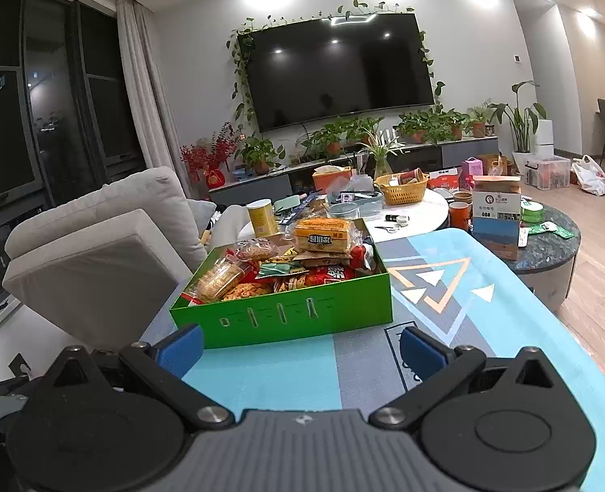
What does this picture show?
A black gripper with blue pads faces a box of packaged snacks on a covered table in a living room, with a sofa, cluttered coffee tables, potted plants and a wall-mounted TV behind it.
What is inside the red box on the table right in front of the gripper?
The box in front of the gripper is green, not red, and it is filled with packaged snacks.
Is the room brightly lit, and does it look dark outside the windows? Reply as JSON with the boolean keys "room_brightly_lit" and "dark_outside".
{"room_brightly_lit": true, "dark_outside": true}
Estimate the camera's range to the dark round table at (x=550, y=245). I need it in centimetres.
Approximately 69.2cm.
